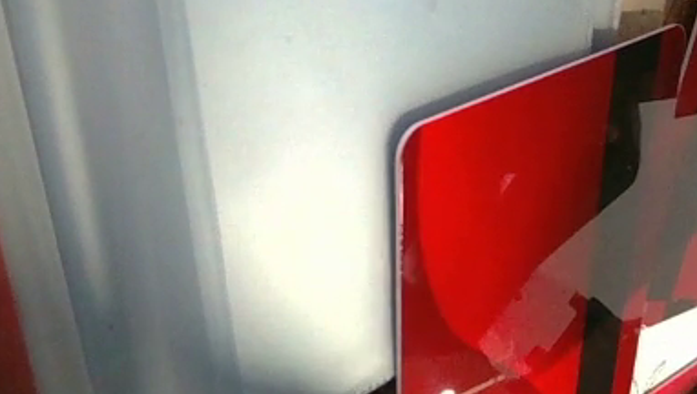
> Could you check if the spot at pixel column 260, row 358 is closer to the camera than 30 millimeters? (Y/N)
N
> Could you check if the spot at pixel column 52, row 13 is closer to the camera than 72 millimeters? (Y/N)
Y
> Could you check if the spot at pixel column 165, row 99 is closer to the camera than 100 millimeters? (Y/N)
Y
> Could you check if the spot at pixel column 145, row 205 is closer to the camera than 100 millimeters? (Y/N)
Y
> Could you check if the spot at pixel column 551, row 168 is closer to the camera than 70 millimeters? (Y/N)
N
> Could you check if the spot at pixel column 283, row 362 is closer to the camera than 120 millimeters? (Y/N)
Y
